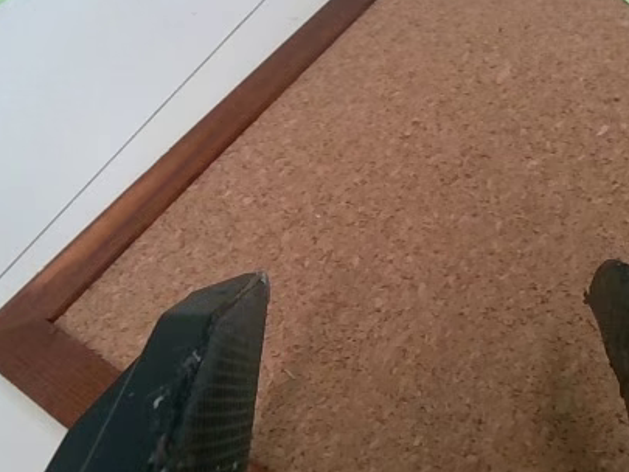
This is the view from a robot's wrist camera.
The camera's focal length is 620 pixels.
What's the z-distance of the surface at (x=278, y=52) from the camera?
Depth: 24.2 cm.
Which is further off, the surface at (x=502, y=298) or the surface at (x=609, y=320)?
My answer is the surface at (x=502, y=298).
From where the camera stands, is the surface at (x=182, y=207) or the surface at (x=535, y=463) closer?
Closer: the surface at (x=535, y=463)
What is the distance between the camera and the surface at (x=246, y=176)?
Roughly 20.2 cm.
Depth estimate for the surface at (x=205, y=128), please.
Estimated at 22.5 cm.
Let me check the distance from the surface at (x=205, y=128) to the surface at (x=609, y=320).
~16.0 cm
